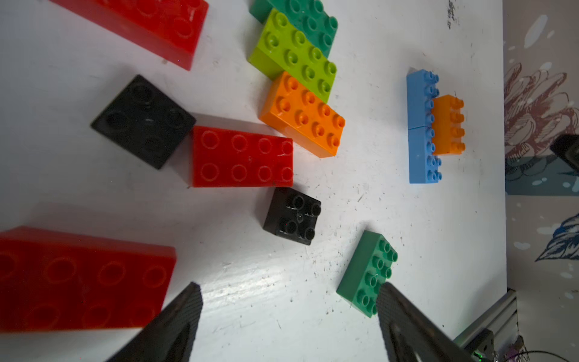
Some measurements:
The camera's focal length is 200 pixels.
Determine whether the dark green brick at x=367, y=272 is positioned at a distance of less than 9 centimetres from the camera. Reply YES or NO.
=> NO
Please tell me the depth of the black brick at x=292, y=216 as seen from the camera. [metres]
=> 0.139
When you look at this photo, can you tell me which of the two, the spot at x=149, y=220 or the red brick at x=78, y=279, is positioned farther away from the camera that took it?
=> spot at x=149, y=220
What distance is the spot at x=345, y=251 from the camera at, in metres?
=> 0.193
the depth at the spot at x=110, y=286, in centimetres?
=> 8.8
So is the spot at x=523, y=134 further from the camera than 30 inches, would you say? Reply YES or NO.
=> NO
